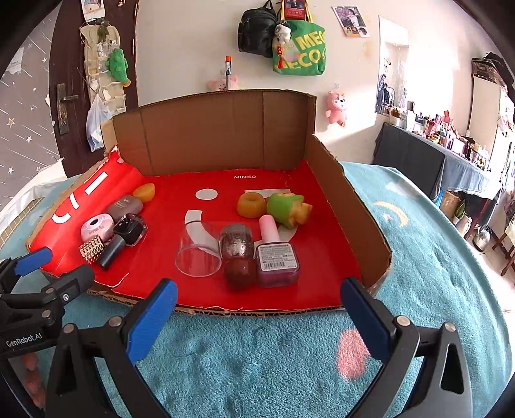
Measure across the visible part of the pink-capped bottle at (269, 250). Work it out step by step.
True size ~ 3.2 cm
Edge pixels: (255, 252), (293, 248)
Size in pixels = sqrt((293 - 255)**2 + (252 - 248)**2) = 38 px
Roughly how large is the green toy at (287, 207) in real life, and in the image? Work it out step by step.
True size ~ 4.9 cm
Edge pixels: (268, 198), (308, 218)
Size in pixels = sqrt((308 - 268)**2 + (218 - 198)**2) = 45 px
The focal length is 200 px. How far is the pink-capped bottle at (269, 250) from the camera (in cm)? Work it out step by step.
Distance from the camera = focal length * true size / size in pixels = 200 * 3.2 / 38 = 16.8 cm
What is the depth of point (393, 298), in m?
0.144
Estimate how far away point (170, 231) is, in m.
0.211
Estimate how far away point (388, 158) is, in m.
1.139
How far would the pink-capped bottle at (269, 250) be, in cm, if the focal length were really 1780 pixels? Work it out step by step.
Distance from the camera = focal length * true size / size in pixels = 1780 * 3.2 / 38 = 149.9 cm
